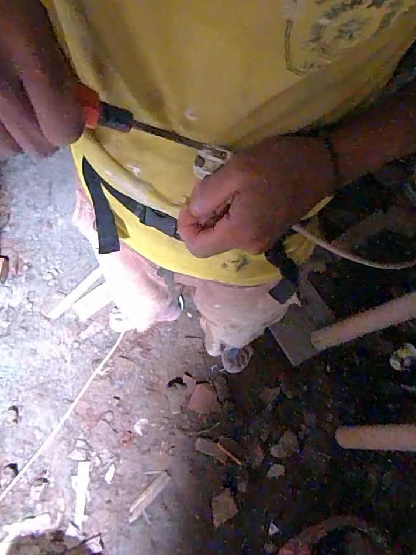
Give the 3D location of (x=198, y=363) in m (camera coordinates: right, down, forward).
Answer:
(-0.028, 0.267, 1.089)

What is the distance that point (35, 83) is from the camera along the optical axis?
0.175m

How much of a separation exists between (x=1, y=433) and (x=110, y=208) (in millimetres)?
933

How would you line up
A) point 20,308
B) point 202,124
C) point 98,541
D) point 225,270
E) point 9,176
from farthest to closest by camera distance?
point 9,176
point 20,308
point 98,541
point 225,270
point 202,124

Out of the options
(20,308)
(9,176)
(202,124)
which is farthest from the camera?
(9,176)

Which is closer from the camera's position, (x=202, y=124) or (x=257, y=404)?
(x=202, y=124)

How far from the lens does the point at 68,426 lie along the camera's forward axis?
1.005 meters

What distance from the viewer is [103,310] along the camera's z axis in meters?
1.156

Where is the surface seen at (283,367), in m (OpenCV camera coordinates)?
(0.234, 0.280, 1.095)

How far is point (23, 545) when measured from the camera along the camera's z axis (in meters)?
0.890

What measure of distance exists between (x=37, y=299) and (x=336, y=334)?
3.233 feet

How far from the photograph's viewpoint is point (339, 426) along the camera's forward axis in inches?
39.26

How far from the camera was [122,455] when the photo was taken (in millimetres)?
988

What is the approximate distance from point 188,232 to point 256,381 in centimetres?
89.4

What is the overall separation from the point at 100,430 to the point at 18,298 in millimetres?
526

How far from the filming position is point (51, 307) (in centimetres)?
116.7

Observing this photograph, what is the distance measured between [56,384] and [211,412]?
475 millimetres

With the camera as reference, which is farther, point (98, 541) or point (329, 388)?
point (329, 388)

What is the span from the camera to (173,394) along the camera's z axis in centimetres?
105.3

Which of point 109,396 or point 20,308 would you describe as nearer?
point 109,396

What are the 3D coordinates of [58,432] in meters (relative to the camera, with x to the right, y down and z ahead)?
(-0.425, 0.439, 0.996)

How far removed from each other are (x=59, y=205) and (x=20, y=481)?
890 mm

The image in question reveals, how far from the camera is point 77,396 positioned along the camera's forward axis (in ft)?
3.426
